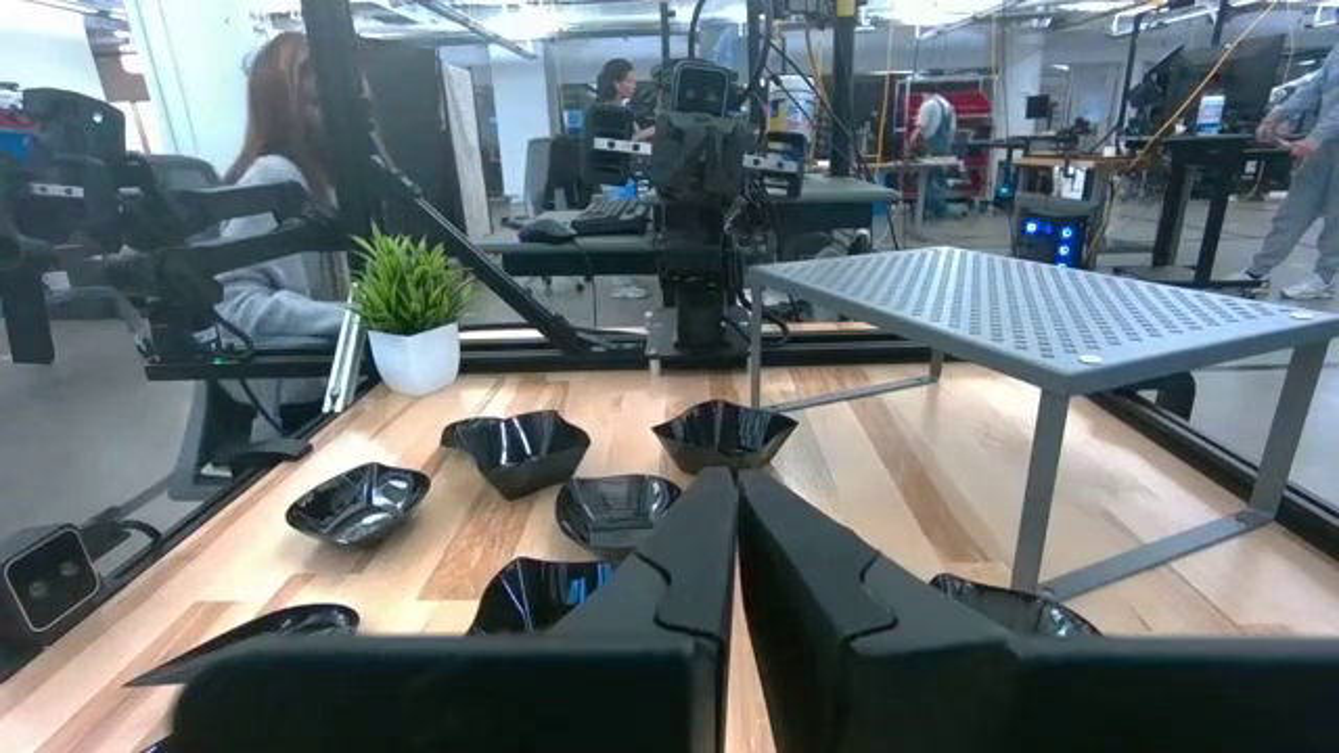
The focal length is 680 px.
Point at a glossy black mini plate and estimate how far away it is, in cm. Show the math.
Location: (356, 509)
Edge pixels: (305, 534), (423, 475)
Apparent size = sqrt((423 - 305)^2 + (534 - 475)^2) = 132 px
Physical size ≈ 8.4 cm
Depth = focal length * physical size / apparent size = 680 * 8.4 / 132 = 43.3 cm
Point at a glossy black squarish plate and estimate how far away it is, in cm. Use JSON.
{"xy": [517, 438], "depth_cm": 54.2}
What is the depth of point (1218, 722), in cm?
3.5
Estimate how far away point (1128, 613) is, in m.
0.354
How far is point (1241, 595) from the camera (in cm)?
36.5
